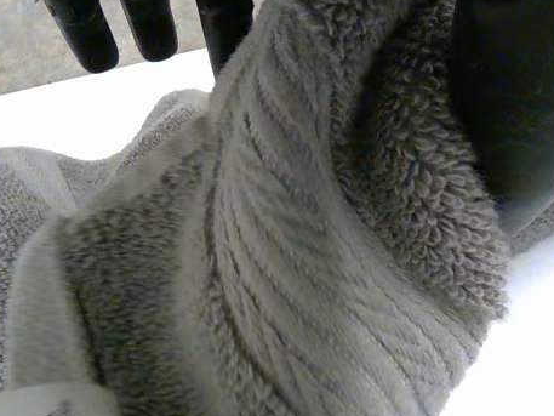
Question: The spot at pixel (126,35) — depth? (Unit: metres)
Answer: 0.641 m

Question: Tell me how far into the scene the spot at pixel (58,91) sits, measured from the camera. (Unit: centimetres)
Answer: 60.1 cm

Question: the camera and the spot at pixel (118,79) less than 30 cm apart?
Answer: No

